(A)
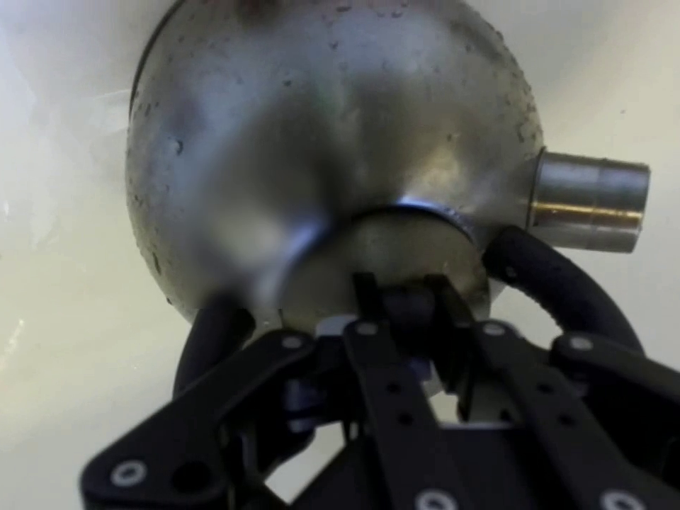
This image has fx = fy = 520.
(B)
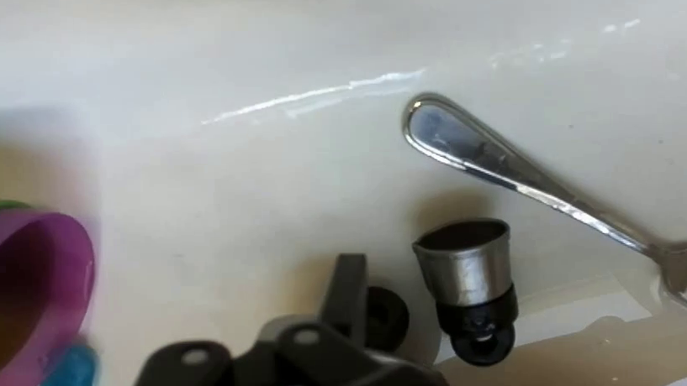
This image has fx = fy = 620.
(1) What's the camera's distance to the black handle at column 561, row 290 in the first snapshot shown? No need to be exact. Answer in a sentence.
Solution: The black handle at column 561, row 290 in the first snapshot shown sits about 15 centimetres away.
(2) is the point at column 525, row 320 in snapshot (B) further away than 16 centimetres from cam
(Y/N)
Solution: Y
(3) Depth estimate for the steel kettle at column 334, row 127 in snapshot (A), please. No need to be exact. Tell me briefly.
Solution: Maybe 15 centimetres.
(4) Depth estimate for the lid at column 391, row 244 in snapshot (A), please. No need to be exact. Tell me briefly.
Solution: 15 centimetres or so.
